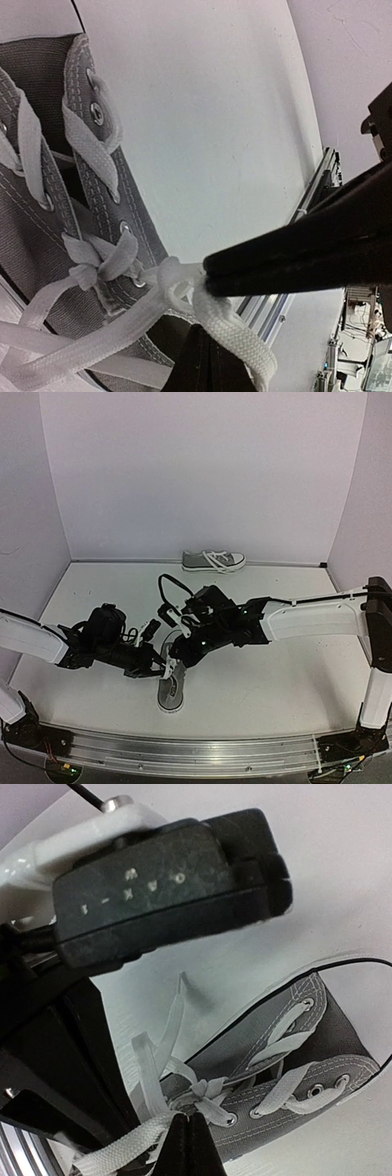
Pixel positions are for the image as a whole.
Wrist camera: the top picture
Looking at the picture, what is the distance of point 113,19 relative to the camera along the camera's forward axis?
162 millimetres

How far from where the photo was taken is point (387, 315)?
0.295 feet

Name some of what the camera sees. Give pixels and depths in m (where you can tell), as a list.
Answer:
- white lace (235,343)
- shoe (31,220): 0.096 m

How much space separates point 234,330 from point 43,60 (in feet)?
0.361

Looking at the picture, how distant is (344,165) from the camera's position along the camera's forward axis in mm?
642

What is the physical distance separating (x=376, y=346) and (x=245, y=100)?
294.5 cm

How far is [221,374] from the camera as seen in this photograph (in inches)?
2.43

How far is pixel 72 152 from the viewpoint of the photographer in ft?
0.303

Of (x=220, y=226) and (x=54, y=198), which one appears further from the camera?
(x=220, y=226)

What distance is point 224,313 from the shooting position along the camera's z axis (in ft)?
0.215

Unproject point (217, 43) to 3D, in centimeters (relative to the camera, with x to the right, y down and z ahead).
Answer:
(2.0, -16.2, 26.3)

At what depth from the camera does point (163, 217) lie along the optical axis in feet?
0.662

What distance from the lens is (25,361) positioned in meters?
0.095

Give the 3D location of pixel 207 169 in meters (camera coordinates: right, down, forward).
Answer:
(0.010, -0.024, 0.246)

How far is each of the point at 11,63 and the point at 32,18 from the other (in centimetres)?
2.3

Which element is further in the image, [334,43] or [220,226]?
[334,43]

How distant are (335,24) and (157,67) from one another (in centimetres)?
53.3
